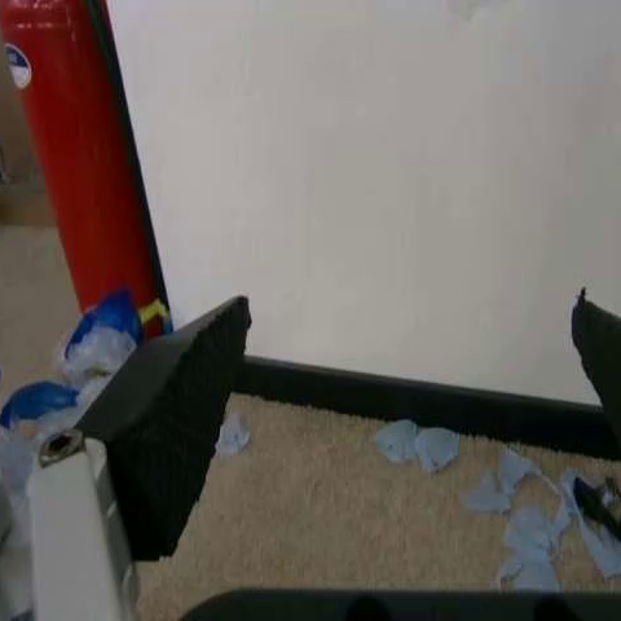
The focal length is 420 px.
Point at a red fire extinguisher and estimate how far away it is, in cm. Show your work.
Position in the image: (58, 65)
Opposite edges: (39, 160), (130, 141)
Apparent span = √((130 - 39)² + (160 - 141)²) = 93 px
Physical span ≈ 11.8 cm
Depth = focal length · physical span / apparent span = 420 · 11.8 / 93 = 53.3 cm
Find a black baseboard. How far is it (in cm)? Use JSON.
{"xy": [559, 426], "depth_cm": 48.0}
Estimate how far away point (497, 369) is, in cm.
49.2
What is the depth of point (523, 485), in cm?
45.3
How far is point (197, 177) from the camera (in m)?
0.531
